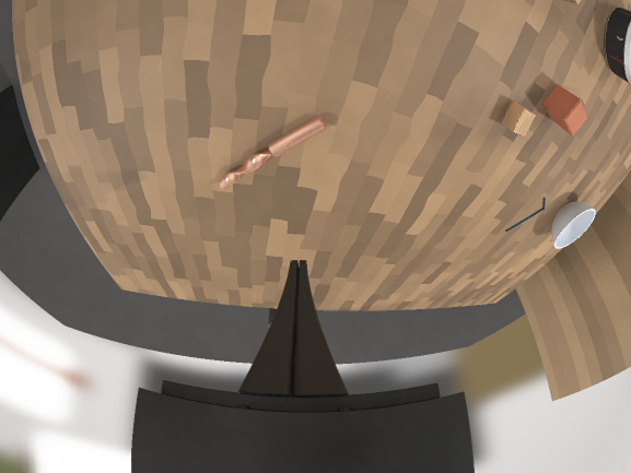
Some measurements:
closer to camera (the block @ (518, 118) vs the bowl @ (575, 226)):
the block
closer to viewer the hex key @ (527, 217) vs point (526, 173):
point (526, 173)
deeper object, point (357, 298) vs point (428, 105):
point (357, 298)
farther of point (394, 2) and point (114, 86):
point (114, 86)
